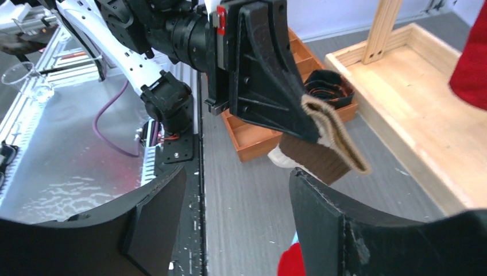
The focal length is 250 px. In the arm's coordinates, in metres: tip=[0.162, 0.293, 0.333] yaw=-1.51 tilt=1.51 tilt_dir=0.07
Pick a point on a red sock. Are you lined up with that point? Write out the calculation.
Red sock: pixel (469, 80)
Going straight down, the gripper lands at: (265, 266)
Gap right in the picture ≈ 0.264 m
Gap up in the picture ≈ 0.154 m
Picture right, in the arm's axes = (cos(yaw), sin(yaw)) = (cos(-1.51), sin(-1.51)) = (0.061, -0.998)
Picture up, in the arm's axes = (-sin(yaw), cos(yaw)) = (0.998, 0.061)
Move = gap right × picture right + gap up × picture up = 0.264 × (0.061, -0.998) + 0.154 × (0.998, 0.061) = (0.170, -0.254) m
Goal = tip + move = (0.162, 0.293) + (0.170, -0.254) = (0.332, 0.039) m
Distance to move = √(0.170² + (-0.254)²) = 0.306 m
Lined up (within 0.02 m)? 0.306 ≥ 0.02, so no
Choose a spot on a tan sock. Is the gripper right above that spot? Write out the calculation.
Tan sock: pixel (327, 158)
Going straight down, the gripper lands at: (265, 266)
Gap right in the picture ≈ 0.073 m
Gap up in the picture ≈ 0.047 m
Picture right, in the arm's axes = (cos(yaw), sin(yaw)) = (cos(-1.51), sin(-1.51)) = (0.061, -0.998)
Picture up, in the arm's axes = (-sin(yaw), cos(yaw)) = (0.998, 0.061)
Move = gap right × picture right + gap up × picture up = 0.073 × (0.061, -0.998) + 0.047 × (0.998, 0.061) = (0.051, -0.070) m
Goal = tip + move = (0.162, 0.293) + (0.051, -0.070) = (0.213, 0.223) m
Distance to move = √(0.051² + (-0.070)²) = 0.087 m
Lined up (within 0.02 m)? 0.087 ≥ 0.02, so no
